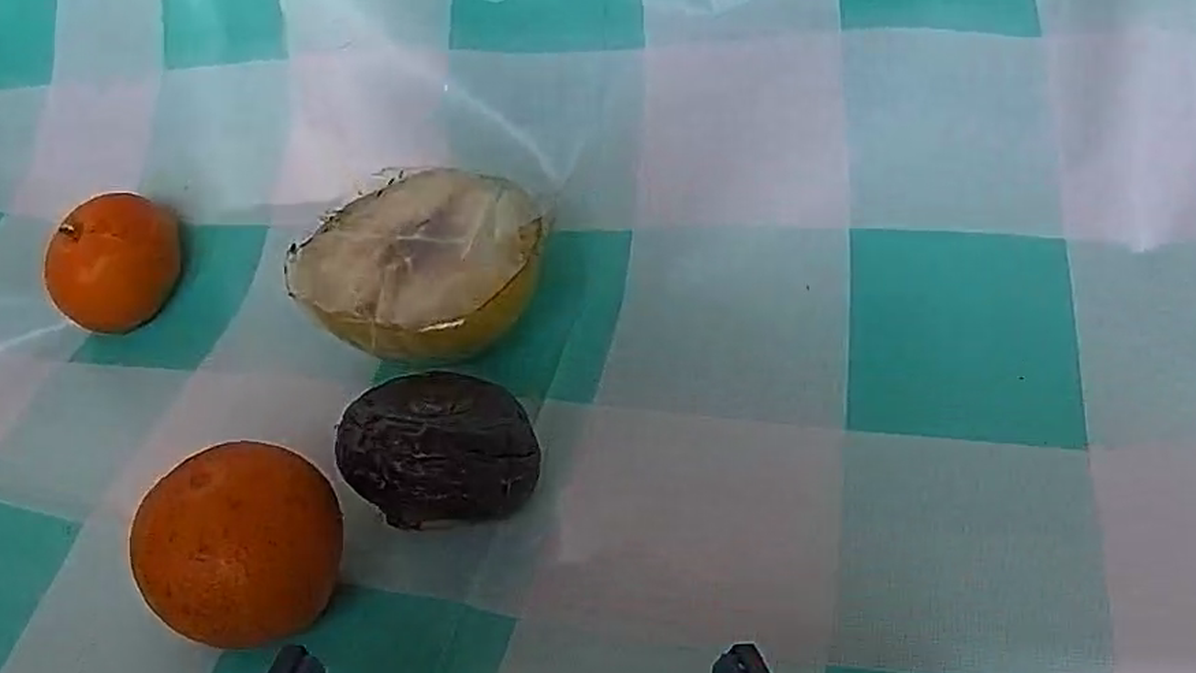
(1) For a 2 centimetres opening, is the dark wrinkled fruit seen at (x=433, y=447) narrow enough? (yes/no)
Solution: No
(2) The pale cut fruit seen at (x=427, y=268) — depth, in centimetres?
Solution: 19.0 centimetres
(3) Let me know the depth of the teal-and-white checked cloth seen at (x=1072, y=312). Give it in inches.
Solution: 6.5 inches
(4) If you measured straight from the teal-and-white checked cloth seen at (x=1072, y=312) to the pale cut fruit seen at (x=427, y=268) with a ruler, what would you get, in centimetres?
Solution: 15.3 centimetres
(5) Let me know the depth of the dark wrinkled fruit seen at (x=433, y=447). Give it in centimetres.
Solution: 15.4 centimetres
